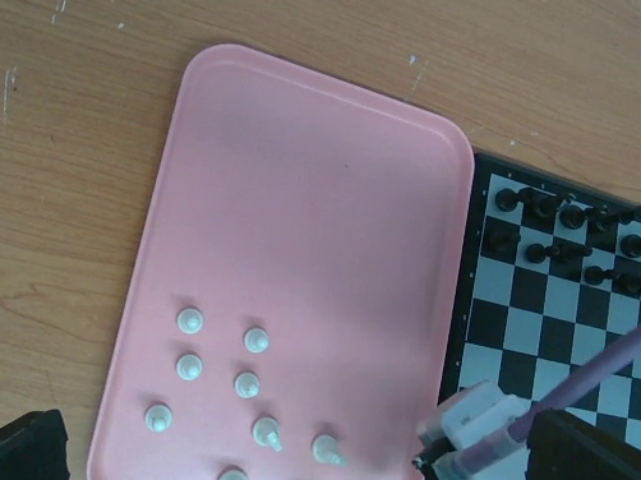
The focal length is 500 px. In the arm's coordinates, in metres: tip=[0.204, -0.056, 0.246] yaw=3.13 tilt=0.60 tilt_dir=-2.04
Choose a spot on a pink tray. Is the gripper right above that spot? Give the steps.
Pink tray: at (312, 198)
Going straight down, the gripper lands at: (190, 350)
Error right in the picture ≈ 0.081 m
Error up in the picture ≈ 0.103 m
Picture right, in the arm's axes = (cos(yaw), sin(yaw)) = (cos(3.13), sin(3.13)) = (-1.000, 0.012)
Picture up, in the arm's axes = (-sin(yaw), cos(yaw)) = (-0.012, -1.000)
Move = error right × picture right + error up × picture up = 0.081 × (-1.000, 0.012) + 0.103 × (-0.012, -1.000) = (-0.082, -0.102) m
New position = tip + move = (0.204, -0.056) + (-0.082, -0.102) = (0.122, -0.158) m
Length of the move = √((-0.082)² + (-0.102)²) = 0.131 m
Lined up (within 0.02 m)? 0.131 ≥ 0.02, so no
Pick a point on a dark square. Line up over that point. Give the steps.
Dark square: at (487, 322)
Going straight down, the gripper lands at: (190, 350)
Error right in the picture ≈ 0.212 m
Error up in the picture ≈ 0.016 m
Picture right, in the arm's axes = (cos(yaw), sin(yaw)) = (cos(3.13), sin(3.13)) = (-1.000, 0.012)
Picture up, in the arm's axes = (-sin(yaw), cos(yaw)) = (-0.012, -1.000)
Move = error right × picture right + error up × picture up = 0.212 × (-1.000, 0.012) + 0.016 × (-0.012, -1.000) = (-0.212, -0.013) m
New position = tip + move = (0.204, -0.056) + (-0.212, -0.013) = (-0.008, -0.069) m
Length of the move = √((-0.212)² + (-0.013)²) = 0.212 m
Lined up before moving (within 0.02 m)? 0.212 ≥ 0.02, so no
